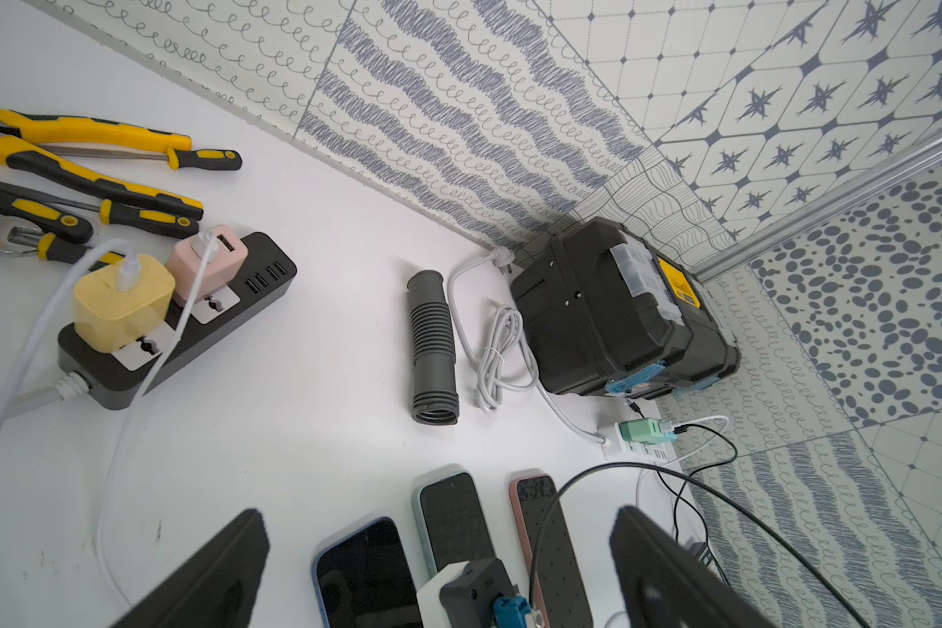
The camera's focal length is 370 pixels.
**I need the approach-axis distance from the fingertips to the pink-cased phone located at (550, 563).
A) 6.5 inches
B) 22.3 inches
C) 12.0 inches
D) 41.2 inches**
A)

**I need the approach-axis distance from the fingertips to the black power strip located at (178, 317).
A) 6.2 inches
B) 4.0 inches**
A)

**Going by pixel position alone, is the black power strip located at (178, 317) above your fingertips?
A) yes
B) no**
A)

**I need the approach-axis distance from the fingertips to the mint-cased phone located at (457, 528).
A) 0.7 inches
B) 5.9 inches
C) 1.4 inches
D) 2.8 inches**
B)

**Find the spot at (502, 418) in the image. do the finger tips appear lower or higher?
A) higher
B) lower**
B)

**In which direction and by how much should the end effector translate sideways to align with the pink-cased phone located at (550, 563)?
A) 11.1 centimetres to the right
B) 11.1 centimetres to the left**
A)

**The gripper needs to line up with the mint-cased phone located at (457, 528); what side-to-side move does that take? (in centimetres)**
1.5 centimetres to the right

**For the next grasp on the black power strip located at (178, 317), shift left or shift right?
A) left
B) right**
A)

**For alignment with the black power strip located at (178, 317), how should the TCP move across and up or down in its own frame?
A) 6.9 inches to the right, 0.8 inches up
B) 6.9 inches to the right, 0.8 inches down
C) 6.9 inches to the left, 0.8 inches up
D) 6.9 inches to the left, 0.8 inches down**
D)

